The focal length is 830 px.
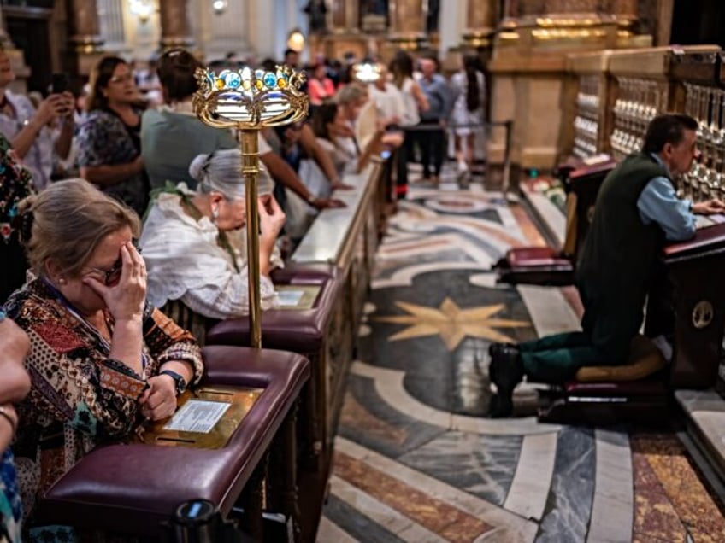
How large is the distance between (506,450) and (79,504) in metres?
2.43

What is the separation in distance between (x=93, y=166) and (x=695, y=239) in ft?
9.49

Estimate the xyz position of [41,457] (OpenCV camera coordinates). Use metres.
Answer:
(-0.72, 0.42, 1.86)

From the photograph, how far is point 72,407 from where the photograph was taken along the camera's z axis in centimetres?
179

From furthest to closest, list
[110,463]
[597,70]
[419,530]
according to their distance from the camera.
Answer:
[597,70] → [419,530] → [110,463]

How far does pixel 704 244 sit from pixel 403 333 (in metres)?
2.29

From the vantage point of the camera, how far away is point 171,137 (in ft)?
12.1

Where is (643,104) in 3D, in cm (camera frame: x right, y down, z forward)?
(200, -119, 589)

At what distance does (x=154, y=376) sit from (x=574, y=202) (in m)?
3.93

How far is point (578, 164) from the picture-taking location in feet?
21.1

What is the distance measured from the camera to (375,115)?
8.16 metres

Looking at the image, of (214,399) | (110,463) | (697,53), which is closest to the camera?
(110,463)

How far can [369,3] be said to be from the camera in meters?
30.1

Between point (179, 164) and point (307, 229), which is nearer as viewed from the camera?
point (179, 164)

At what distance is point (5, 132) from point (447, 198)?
6643mm

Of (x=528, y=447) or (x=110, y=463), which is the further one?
(x=528, y=447)

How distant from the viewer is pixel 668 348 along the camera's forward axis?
13.1 feet

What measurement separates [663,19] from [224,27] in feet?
52.8

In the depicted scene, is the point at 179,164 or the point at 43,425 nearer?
the point at 43,425

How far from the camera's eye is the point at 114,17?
2069cm

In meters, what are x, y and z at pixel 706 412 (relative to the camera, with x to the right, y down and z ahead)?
(1.44, 0.59, 3.46)

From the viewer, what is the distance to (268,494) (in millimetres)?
2564

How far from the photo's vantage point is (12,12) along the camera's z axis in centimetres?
1342
